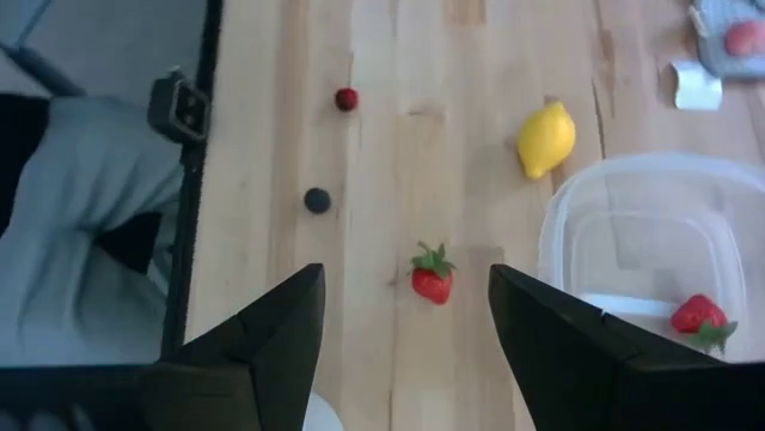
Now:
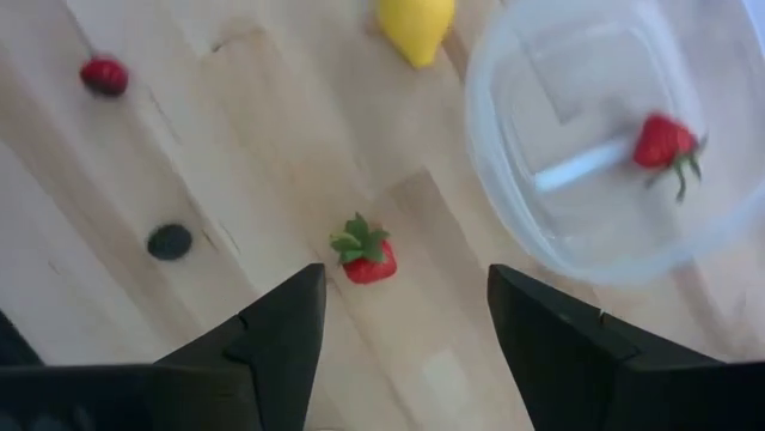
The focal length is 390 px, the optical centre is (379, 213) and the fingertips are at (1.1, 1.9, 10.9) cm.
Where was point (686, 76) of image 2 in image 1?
[741, 281]
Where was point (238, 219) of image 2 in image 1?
[363, 212]
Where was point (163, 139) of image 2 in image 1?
[351, 147]
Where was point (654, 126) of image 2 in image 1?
[696, 300]
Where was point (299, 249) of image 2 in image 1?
[388, 249]
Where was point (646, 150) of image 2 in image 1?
[681, 314]
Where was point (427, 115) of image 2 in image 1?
[519, 211]
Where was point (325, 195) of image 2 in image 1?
[425, 225]
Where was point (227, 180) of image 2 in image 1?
[372, 186]
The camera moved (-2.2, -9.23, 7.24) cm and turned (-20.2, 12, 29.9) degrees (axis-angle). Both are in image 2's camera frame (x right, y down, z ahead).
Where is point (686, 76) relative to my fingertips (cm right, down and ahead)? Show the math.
In image 1: (741, 281)
Lens distortion: small
Without the rotation = (741, 281) rotated by (20.2, -12, -29.9) degrees = (589, -9)
Disparity in x = 589 − 686 = -97 px
Pixels from centre = 589 − 379 = 210 px
Depth = (focal length × move right − pixels from centre × move ahead) ÷ disparity = (390 × (-2.2) − 210 × 7.24) ÷ (-97) = (-858 − 1520.4) ÷ (-97) = -2378.4 ÷ (-97) = 24.5 cm
Right of the camera ≈ 19.6 cm
Down from the camera ≈ -8.8 cm
Offset = (right, down, depth) − fingertips = (19.6, -8.8, 24.5) − (1.1, 1.9, 10.9) = (18.5, -10.7, 13.6) cm
Between the fingers? no
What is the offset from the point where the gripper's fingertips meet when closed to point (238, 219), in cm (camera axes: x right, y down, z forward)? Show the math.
In image 1: (363, 212)
Lens distortion: small
Without the rotation = (363, 212) rotated by (20.2, -12, -29.9) degrees = (243, 104)
Disparity in y = 104 − 219 = -115 px
Pixels from centre = 104 − 213 = -109 px
Depth = (focal length × move down − pixels from centre × move ahead) ÷ disparity = (390 × (-9.23) − (-109) × 7.24) ÷ (-115) = (-3599.7 − (-789.16)) ÷ (-115) = -2810.54 ÷ (-115) = 24.4 cm
Right of the camera = (x − centre x) × depth ÷ focal length = (238 − 379) × 24.4 ÷ 390 = -8.8 cm
Down from the camera = (y − centre y) × depth ÷ focal length = (219 − 213) × 24.4 ÷ 390 = 0.4 cm
Offset = (right, down, depth) − fingertips = (-8.8, 0.4, 24.4) − (1.1, 1.9, 10.9) = (-9.9, -1.5, 13.5) cm
Between the fingers? no
